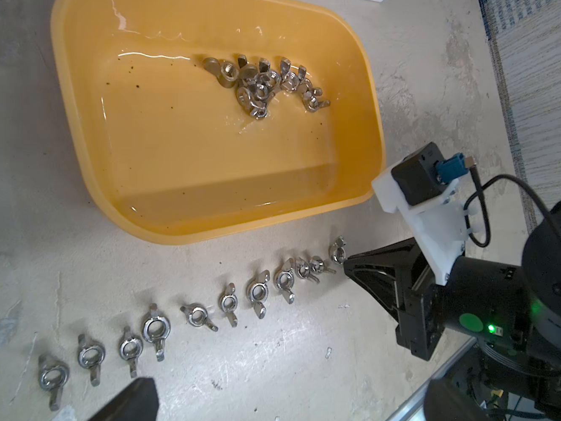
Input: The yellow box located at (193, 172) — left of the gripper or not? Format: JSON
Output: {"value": true}
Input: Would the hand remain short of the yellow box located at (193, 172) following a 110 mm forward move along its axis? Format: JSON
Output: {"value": true}
